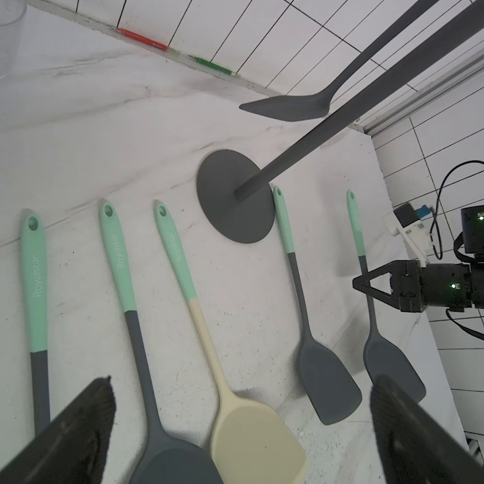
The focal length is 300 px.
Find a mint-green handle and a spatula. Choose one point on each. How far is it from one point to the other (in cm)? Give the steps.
Mint-green handle: pixel (109, 219), depth ≈ 31.2 cm
Spatula: pixel (256, 451), depth ≈ 30.8 cm
Offset in the image plane ≈ 27.2 cm
Depth offset = 31.2 - 30.8 = 0.4 cm
Distance = √(offset in the image plane² + depth offset²) = √(27.2² + 0.4²) = 27.2 cm
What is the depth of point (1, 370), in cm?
23.2
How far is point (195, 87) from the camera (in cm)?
45.6
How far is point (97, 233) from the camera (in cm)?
30.7
